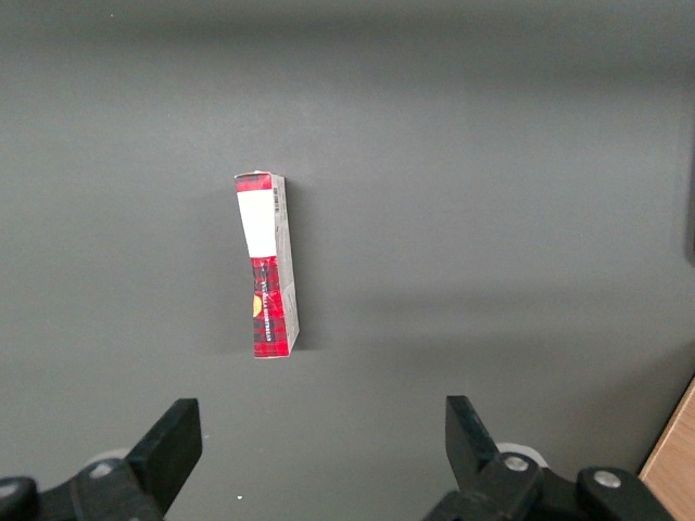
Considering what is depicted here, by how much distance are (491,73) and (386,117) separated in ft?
0.435

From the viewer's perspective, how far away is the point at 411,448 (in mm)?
587

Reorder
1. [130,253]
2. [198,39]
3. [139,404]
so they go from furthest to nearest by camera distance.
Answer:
[139,404], [130,253], [198,39]

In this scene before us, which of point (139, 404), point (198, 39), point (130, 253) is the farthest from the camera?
point (139, 404)

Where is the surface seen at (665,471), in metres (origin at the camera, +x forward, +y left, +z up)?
(0.550, -0.412, -0.269)

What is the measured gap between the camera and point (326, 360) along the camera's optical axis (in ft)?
1.833

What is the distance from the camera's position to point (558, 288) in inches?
21.25

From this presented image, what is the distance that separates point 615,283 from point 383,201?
1.041 ft

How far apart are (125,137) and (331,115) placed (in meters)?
0.250

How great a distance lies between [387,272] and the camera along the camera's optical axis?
21.13 inches

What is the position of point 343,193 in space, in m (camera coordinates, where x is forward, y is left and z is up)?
(0.517, 0.008, 0.089)

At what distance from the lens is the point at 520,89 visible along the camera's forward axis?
0.494 metres

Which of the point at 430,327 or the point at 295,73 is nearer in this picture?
the point at 295,73

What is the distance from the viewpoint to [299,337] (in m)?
0.579

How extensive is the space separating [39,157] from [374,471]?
596 millimetres

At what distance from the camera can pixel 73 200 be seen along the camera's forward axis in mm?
517

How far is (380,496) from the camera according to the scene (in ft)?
1.982

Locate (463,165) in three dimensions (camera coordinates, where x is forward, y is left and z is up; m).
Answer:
(0.510, -0.137, 0.122)

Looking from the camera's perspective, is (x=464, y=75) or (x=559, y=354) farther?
(x=559, y=354)

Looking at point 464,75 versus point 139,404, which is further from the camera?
point 139,404

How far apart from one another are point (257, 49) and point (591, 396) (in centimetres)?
61.7

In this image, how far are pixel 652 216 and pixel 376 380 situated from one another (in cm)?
40.7

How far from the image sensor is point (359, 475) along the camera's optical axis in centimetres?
59.6
